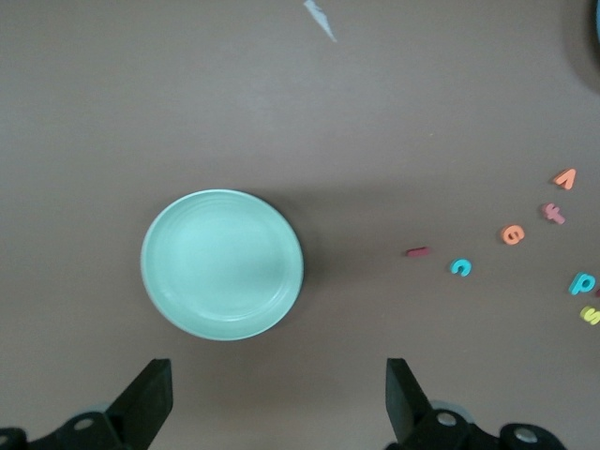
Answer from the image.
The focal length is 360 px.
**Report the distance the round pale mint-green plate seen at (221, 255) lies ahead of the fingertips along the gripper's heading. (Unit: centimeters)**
About 30.3 centimeters along the axis.

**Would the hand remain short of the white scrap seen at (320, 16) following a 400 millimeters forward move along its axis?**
No.

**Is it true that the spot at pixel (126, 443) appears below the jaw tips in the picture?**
Yes.

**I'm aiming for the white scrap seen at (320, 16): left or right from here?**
I'm going with right.

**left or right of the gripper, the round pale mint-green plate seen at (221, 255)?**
Left!

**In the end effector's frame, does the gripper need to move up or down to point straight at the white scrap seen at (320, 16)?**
You'd move up.

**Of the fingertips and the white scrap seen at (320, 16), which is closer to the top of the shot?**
The white scrap seen at (320, 16) is closer to the top edge than the fingertips.

